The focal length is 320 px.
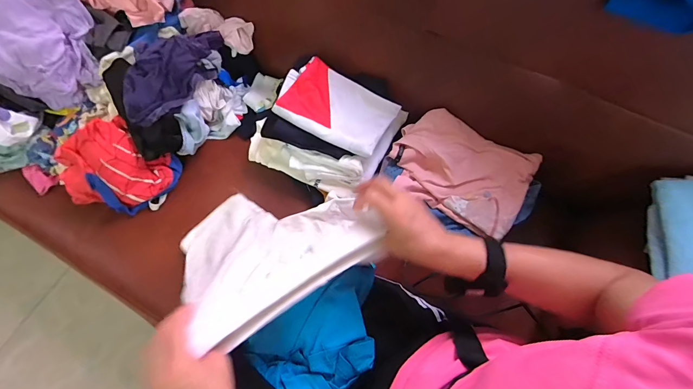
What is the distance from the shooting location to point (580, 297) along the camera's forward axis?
36.0 cm

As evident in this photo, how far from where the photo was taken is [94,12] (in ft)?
1.974

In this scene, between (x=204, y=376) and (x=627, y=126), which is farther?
(x=627, y=126)

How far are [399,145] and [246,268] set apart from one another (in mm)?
340

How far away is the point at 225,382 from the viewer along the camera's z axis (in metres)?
0.339

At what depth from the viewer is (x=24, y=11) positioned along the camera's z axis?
1.767 ft

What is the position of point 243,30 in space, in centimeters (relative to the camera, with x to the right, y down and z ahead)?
(-21.8, -34.9, 68.1)

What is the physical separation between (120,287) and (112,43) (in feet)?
1.539

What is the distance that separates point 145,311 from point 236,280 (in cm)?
31.7

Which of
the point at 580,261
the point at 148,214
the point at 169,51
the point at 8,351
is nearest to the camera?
the point at 580,261

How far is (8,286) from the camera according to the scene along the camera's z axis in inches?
37.72

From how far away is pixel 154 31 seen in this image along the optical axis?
0.653 meters

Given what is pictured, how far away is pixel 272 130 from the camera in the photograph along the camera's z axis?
1.911ft

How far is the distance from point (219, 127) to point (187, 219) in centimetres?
20.4

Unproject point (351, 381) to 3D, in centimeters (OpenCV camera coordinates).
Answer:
(0.7, 26.2, 44.9)

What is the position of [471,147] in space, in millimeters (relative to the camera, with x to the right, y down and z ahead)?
(226, -86, 580)

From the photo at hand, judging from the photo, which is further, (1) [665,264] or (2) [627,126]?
(2) [627,126]

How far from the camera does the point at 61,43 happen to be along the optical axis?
0.589 meters

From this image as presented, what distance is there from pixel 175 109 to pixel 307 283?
0.408 metres

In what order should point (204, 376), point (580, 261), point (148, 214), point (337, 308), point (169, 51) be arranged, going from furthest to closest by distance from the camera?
1. point (148, 214)
2. point (169, 51)
3. point (337, 308)
4. point (580, 261)
5. point (204, 376)

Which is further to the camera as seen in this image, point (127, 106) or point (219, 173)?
point (219, 173)

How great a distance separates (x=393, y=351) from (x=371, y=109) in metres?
0.412

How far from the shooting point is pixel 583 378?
22.7cm
